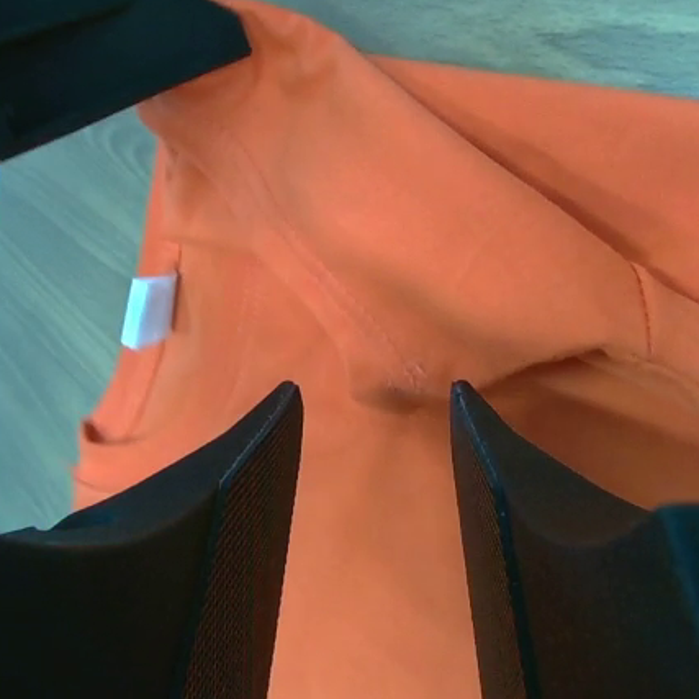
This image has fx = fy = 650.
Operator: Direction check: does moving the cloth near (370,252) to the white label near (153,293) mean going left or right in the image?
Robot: left
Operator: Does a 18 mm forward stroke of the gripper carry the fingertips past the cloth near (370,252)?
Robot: no
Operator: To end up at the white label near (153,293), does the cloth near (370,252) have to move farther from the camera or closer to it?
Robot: farther
